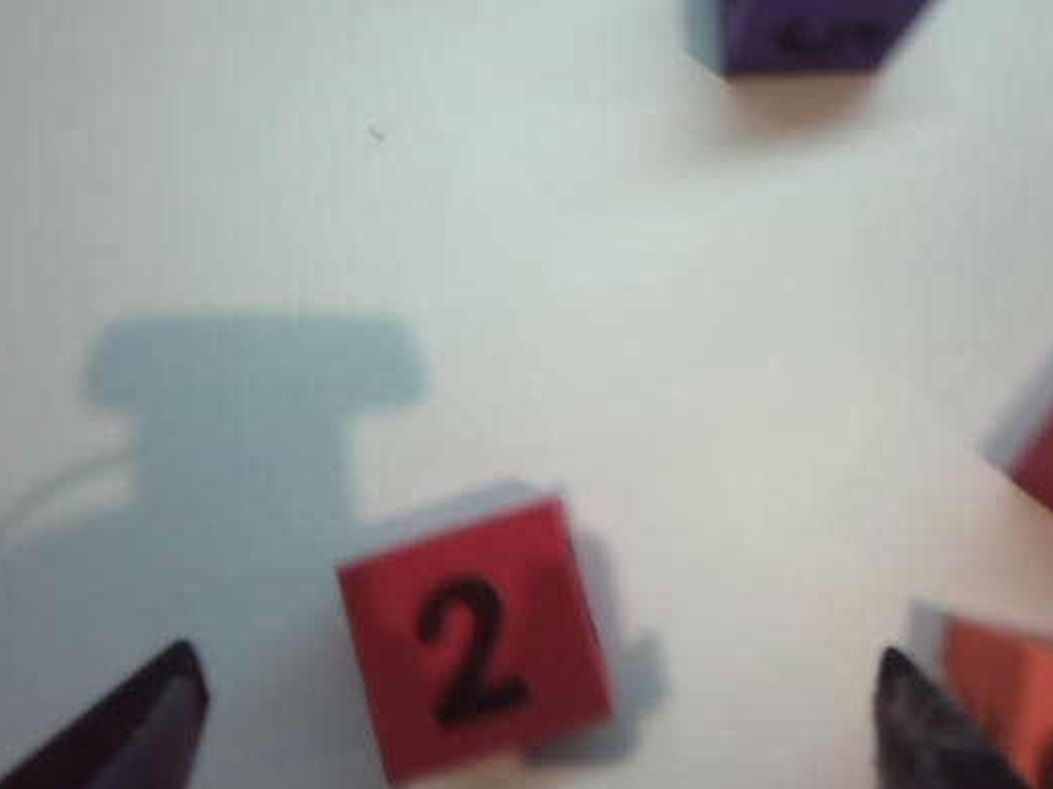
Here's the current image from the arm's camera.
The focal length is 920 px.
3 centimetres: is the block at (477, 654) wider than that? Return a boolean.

True

